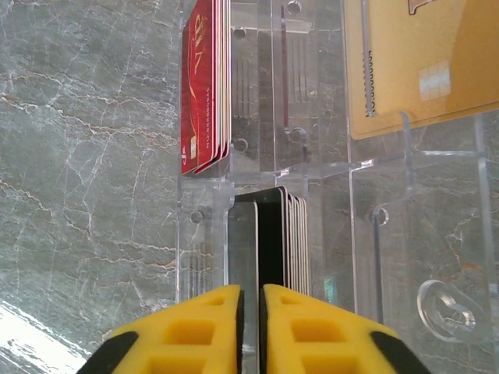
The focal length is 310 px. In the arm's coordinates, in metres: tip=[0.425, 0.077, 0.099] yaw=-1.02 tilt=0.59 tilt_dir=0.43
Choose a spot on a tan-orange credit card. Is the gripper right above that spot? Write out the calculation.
Tan-orange credit card: pixel (433, 48)
Where the gripper would land: (253, 298)
Error right in the image ≈ 0.053 m
Error up in the image ≈ 0.075 m
Image right, in the arm's axes = (cos(yaw), sin(yaw)) = (cos(-1.02), sin(-1.02)) = (0.523, -0.852)
Image up, in the arm's axes = (-sin(yaw), cos(yaw)) = (0.852, 0.523)
Move = error right · image right + error up · image up = 0.053 · (0.523, -0.852) + 0.075 · (0.852, 0.523) = (0.092, -0.006) m
Target = tip + move = (0.425, 0.077) + (0.092, -0.006) = (0.517, 0.071) m
Distance to move = √(0.092² + (-0.006)²) = 0.092 m
Lined up (within 0.02 m)? 0.092 ≥ 0.02, so no
